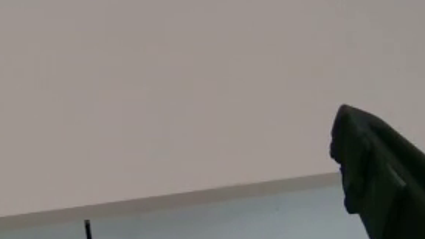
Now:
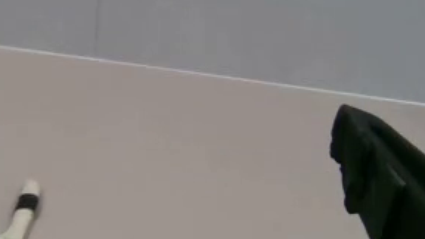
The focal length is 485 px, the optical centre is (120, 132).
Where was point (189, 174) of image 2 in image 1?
[55, 6]
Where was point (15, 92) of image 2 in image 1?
out of view
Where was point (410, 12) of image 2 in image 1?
out of view
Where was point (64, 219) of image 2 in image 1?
out of view
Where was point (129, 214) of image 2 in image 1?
out of view
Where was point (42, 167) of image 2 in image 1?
out of view
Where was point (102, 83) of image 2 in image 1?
out of view
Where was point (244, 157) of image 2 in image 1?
out of view
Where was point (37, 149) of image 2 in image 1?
out of view
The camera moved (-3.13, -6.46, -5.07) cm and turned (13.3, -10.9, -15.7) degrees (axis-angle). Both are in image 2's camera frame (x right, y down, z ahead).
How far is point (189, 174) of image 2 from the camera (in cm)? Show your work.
In image 1: (55, 6)
Lens distortion: small
Without the rotation = (55, 6) rotated by (-13.3, 10.9, 15.7) degrees = (168, 121)
Disparity in y = 121 - 174 = -53 px
Pixels from centre = 121 - 132 = -11 px
Depth = (focal length × move down - pixels from centre × move ahead) / disparity = (485 × (-6.46) - (-11) × (-5.07)) / (-53) = (-3133.1 - 55.77) / (-53) = -3188.87 / (-53) = 60.2 cm
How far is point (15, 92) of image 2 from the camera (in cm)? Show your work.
In image 1: out of view, so can't triangulate
Depth ≈ 73.5 cm
